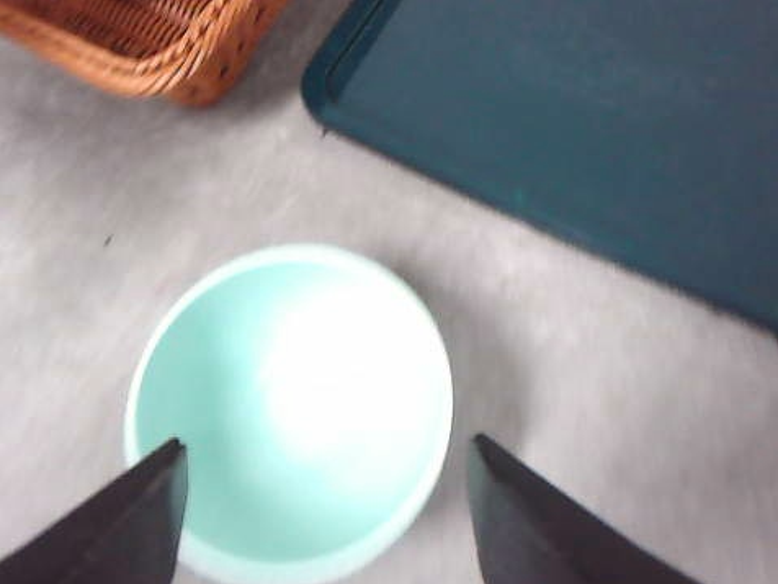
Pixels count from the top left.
the teal bowl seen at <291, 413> left/right from fingers - Left by 0.6 inches
tool tip to the teal bowl along axis - 6.7 inches
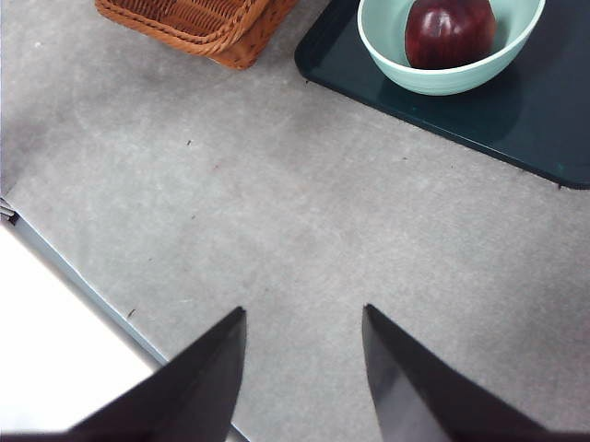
the plum seen at <449, 29> left/right from fingers - Right by 3.8 inches
tool tip to the plum seen at <449, 29> along axis - 7.8 inches
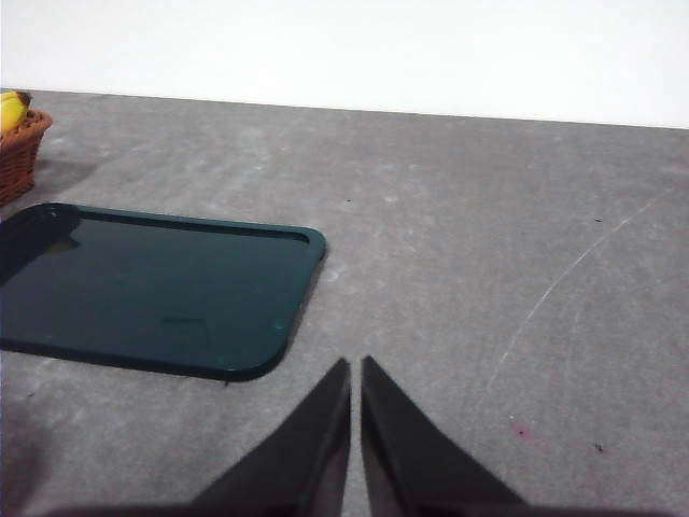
the tray seen at <151, 290> left/right from fingers - Left by 5.5 inches
tool tip to the tray seen at <151, 290> along axis - 7.8 inches
